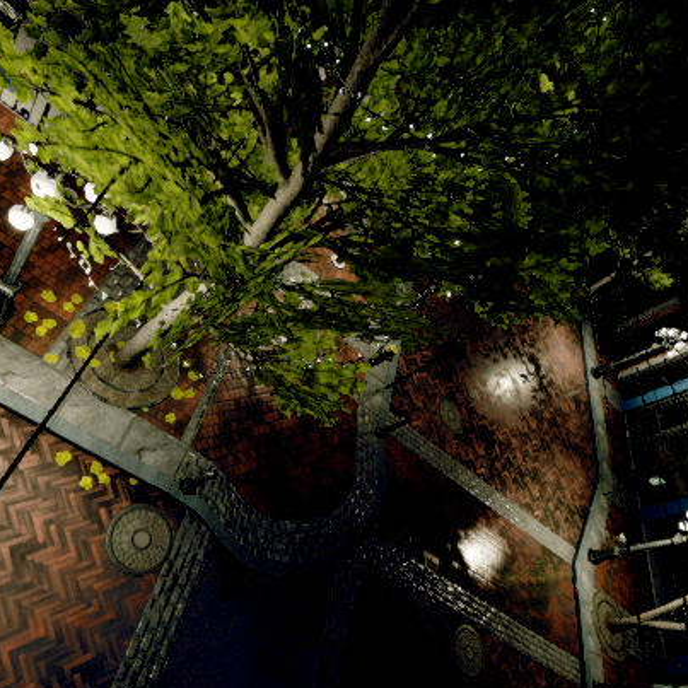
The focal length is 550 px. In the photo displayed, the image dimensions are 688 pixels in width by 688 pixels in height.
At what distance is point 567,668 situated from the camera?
521 inches

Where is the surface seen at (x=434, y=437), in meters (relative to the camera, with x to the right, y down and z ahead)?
(2.31, 2.43, 13.88)

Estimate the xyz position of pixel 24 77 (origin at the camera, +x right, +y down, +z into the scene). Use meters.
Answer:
(-1.74, -1.44, 3.03)

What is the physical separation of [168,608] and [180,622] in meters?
0.27

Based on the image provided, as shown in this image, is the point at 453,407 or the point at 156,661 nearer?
the point at 156,661

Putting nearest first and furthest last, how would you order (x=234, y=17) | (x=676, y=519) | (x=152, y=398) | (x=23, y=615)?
(x=234, y=17) < (x=23, y=615) < (x=152, y=398) < (x=676, y=519)

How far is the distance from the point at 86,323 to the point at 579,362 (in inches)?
767

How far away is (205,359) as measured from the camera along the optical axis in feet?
33.4

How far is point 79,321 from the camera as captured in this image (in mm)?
8829

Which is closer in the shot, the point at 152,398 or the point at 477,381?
the point at 152,398

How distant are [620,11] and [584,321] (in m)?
11.9

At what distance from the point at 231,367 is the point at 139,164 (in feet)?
23.3

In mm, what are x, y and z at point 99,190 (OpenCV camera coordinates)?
(-1417, -884, 3205)

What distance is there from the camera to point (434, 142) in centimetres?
391

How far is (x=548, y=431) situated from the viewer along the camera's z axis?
18122 millimetres

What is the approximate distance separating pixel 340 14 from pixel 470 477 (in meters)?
12.0

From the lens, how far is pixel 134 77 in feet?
12.9

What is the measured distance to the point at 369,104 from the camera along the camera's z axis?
600 centimetres

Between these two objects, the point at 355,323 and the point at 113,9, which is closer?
the point at 113,9

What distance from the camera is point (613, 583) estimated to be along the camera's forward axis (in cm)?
1631

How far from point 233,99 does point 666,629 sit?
54.2 feet

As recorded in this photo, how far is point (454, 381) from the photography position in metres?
15.7

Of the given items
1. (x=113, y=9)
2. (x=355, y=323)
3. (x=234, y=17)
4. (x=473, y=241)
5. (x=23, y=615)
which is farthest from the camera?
(x=23, y=615)
